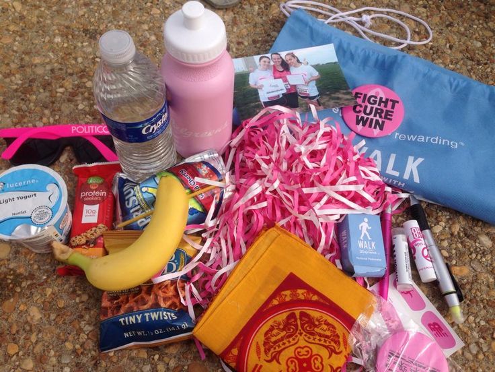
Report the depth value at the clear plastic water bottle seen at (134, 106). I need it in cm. Close to 63.0 centimetres.
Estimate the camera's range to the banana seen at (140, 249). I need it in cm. Approximately 59.8 centimetres.
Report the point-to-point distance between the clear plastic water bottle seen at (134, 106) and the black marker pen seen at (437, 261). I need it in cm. My estimate is 35.2 centimetres.
